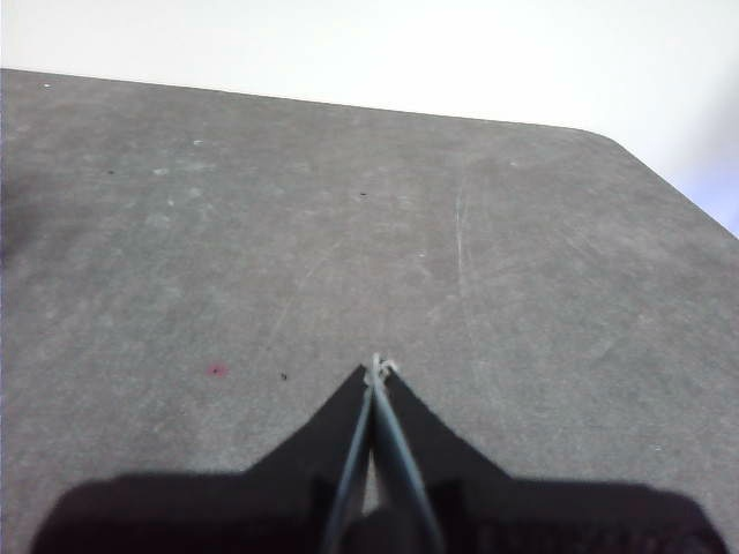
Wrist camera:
viewer distance to the point at (121, 395) (cm) = 26
the point at (173, 177) camera depth (cm) = 47
camera distance difference the point at (137, 104) vs the point at (52, 232) (cm) = 24
nearer the camera, the point at (316, 150) or the point at (336, 307) = point at (336, 307)
the point at (596, 473) depth estimate (cm) = 26
